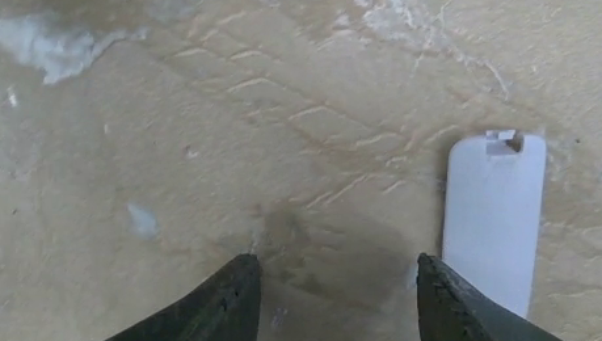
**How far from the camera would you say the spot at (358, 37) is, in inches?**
5.6 inches

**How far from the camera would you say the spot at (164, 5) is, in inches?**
5.4 inches

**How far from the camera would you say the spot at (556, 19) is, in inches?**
5.7 inches

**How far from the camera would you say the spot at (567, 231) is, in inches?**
6.3 inches

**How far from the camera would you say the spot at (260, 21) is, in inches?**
5.5 inches

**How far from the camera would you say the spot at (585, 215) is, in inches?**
6.3 inches

